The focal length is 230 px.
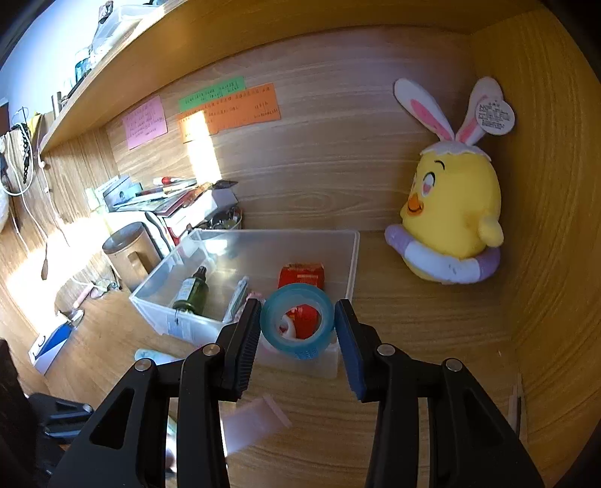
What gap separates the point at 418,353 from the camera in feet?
0.660

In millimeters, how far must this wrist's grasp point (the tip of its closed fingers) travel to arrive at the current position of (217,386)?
73

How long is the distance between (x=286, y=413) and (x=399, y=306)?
0.589ft

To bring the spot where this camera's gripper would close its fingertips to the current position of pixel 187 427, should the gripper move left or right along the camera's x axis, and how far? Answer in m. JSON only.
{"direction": "left", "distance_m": 0.029}

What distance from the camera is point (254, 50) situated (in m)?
0.260

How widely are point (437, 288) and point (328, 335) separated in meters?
0.232

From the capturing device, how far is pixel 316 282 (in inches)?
11.15

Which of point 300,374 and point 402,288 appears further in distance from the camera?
point 402,288

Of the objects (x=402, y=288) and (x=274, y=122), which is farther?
(x=274, y=122)

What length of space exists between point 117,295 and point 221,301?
263mm

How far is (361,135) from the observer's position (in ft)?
1.025

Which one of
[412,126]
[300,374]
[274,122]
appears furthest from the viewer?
[274,122]

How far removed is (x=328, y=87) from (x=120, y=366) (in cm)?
50.7

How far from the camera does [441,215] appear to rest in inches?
8.20

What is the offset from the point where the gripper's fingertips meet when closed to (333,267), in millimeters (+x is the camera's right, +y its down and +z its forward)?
(50, -12, 181)

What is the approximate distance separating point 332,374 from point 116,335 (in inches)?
13.53

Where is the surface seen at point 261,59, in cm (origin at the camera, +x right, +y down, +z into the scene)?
(-5.4, -29.3, 26.9)

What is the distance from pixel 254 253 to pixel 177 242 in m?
0.172

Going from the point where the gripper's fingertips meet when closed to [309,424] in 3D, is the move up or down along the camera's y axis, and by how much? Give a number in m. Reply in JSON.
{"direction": "down", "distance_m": 0.123}

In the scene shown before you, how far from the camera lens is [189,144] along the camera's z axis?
387mm

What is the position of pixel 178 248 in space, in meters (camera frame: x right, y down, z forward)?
(-0.175, 0.000, 0.315)

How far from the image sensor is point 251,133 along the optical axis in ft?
1.155

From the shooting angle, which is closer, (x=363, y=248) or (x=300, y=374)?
(x=300, y=374)

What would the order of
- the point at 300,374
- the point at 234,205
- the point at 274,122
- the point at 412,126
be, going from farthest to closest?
1. the point at 234,205
2. the point at 274,122
3. the point at 412,126
4. the point at 300,374

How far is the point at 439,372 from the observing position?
0.062 m

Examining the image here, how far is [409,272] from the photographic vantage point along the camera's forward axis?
301 mm

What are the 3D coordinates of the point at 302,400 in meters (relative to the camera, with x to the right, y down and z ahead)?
(0.006, 0.145, 0.188)
